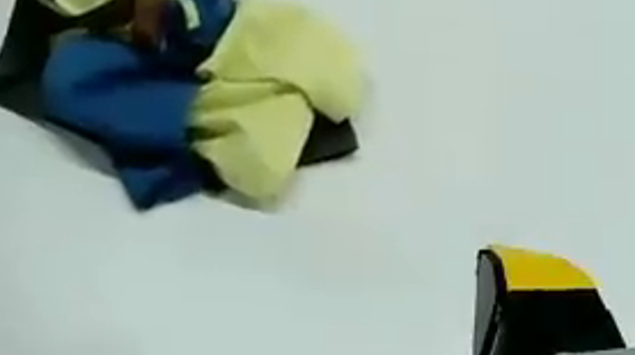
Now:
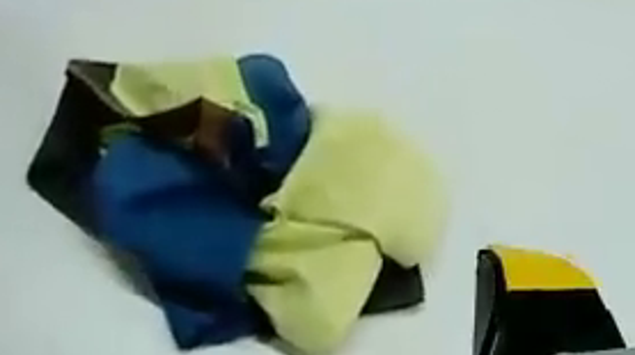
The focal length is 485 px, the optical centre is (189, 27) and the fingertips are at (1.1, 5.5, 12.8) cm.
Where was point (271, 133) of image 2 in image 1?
[201, 16]
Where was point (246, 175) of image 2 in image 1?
[181, 53]
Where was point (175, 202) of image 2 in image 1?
[120, 82]
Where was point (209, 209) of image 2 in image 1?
[151, 81]
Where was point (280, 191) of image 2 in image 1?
[212, 58]
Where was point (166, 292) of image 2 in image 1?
[120, 160]
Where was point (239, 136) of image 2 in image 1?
[172, 19]
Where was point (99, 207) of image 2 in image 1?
[52, 96]
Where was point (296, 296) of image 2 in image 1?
[237, 144]
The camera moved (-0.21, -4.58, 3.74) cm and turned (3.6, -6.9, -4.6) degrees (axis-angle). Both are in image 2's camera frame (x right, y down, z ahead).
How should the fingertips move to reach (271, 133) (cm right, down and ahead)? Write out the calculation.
Same point in image 1: (201, 16)
Lens distortion: small
With the camera's turn undone = (201, 16) rotated by (-3.6, 6.9, 4.6) degrees = (260, 50)
Disparity in y = 50 − 133 = -83 px
Pixels from centre = 50 − 27 = 23 px
Depth = (focal length × move down − pixels from centre × move ahead) ÷ disparity = (485 × (-4.58) − 23 × 3.74) ÷ (-83) = (-2221.3 − 86.02) ÷ (-83) = -2307.32 ÷ (-83) = 27.8 cm
Right of the camera ≈ 4.9 cm
Down from the camera ≈ 6.2 cm
Offset = (right, down, depth) − fingertips = (4.9, 6.2, 27.8) − (1.1, 5.5, 12.8) = (3.8, 0.7, 15.0) cm
Would the fingertips close on that exact spot? no
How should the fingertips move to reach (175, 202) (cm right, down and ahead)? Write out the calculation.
Same point in image 1: (120, 82)
Lens distortion: too large to triangulate
Estimated depth ≈ 24.7 cm
Right of the camera ≈ -0.7 cm
Down from the camera ≈ 9.4 cm
Offset = (right, down, depth) − fingertips = (-0.7, 9.4, 24.7) − (1.1, 5.5, 12.8) = (-1.8, 3.9, 11.9) cm
Would the fingertips close on that exact spot? no
